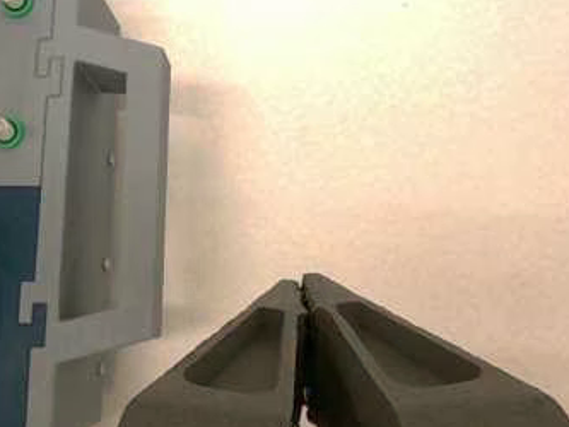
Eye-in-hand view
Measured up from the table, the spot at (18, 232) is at 8.7 centimeters.
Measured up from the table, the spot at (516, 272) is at 0.0 centimeters.
